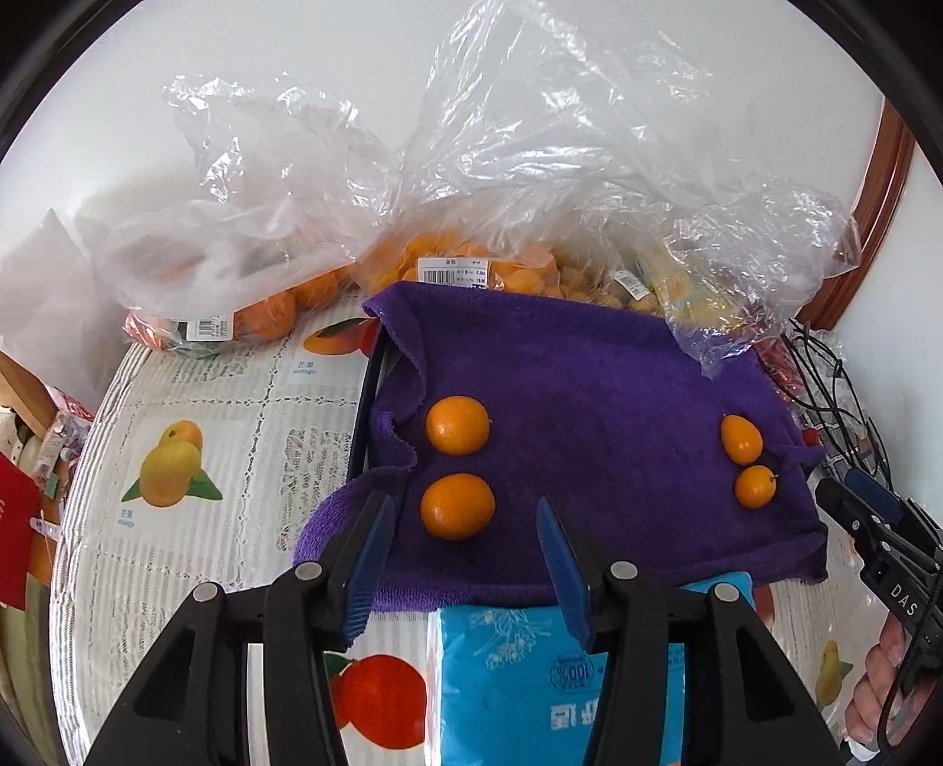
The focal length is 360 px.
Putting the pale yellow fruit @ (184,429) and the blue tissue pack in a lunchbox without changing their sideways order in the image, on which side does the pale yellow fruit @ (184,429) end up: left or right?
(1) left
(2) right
(1)
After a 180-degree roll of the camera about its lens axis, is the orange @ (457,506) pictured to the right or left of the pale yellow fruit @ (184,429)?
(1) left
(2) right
(1)
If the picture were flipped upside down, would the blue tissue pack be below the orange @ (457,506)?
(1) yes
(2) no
(2)
